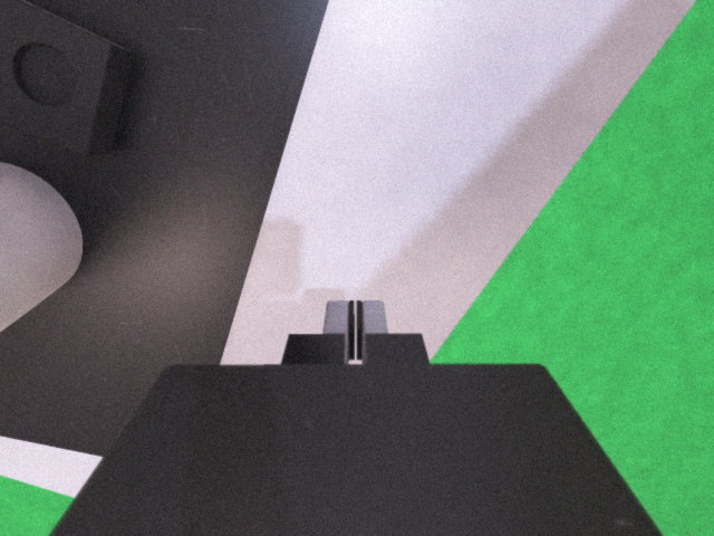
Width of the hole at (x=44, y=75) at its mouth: 26 millimetres
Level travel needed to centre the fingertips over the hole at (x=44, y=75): 164 millimetres
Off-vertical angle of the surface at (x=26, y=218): 4 deg
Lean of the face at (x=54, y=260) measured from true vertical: 4 deg
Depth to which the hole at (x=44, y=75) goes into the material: 5 millimetres
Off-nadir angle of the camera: 21 deg
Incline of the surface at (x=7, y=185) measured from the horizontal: 86 deg
